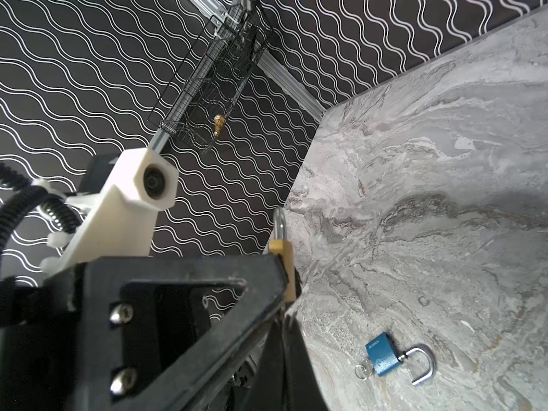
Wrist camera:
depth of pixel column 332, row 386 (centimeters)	34.9
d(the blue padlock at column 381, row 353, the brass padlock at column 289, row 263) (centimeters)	28.6
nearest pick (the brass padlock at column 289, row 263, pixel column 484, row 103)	brass padlock at column 289, row 263
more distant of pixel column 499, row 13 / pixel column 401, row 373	pixel column 499, row 13
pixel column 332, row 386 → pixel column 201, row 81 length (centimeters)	72.0
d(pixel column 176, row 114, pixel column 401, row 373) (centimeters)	68.4
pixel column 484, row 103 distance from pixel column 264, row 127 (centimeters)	56.8
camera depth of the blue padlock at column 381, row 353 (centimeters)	29.9
